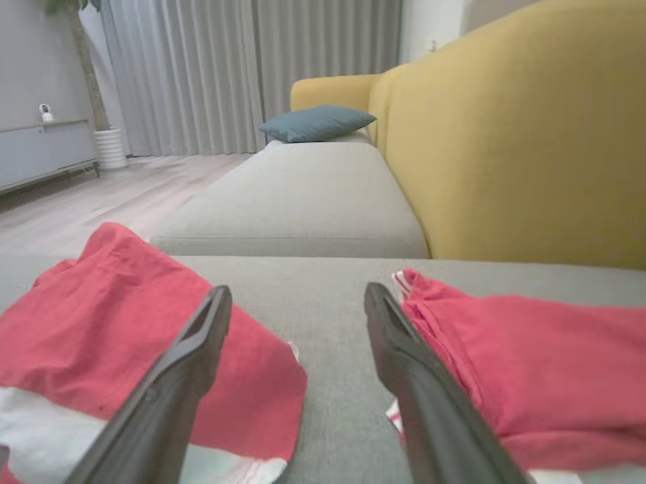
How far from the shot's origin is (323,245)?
60.1cm

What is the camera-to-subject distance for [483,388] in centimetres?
17.9

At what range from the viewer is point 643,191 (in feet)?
1.566

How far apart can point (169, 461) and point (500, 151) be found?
0.531m

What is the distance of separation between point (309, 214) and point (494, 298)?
44.1 centimetres

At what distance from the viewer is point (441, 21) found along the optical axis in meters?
1.913

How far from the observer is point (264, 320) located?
0.951 ft

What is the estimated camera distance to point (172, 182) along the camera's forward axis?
2.553 metres

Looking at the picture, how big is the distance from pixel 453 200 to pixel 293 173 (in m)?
0.485

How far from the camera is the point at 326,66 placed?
3474mm

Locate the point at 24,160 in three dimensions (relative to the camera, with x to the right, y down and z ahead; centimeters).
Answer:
(-204.5, -57.1, 210.6)

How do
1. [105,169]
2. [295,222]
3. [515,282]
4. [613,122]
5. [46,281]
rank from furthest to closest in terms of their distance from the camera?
[105,169], [295,222], [613,122], [515,282], [46,281]

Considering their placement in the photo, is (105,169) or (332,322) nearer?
(332,322)

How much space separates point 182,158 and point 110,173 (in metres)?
0.799

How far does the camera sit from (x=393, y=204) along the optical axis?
0.730m

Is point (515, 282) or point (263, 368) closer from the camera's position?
point (263, 368)

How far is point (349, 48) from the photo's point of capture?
340.4 cm

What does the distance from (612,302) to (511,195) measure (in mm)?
205

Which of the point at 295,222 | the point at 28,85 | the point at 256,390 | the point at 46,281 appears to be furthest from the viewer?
the point at 28,85

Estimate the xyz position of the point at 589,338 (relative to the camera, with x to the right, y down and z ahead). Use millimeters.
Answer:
(173, 63, 221)

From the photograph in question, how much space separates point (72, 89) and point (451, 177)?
12.051ft

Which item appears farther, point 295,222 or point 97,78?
point 97,78

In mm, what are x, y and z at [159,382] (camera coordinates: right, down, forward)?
(-35, 30, 66)
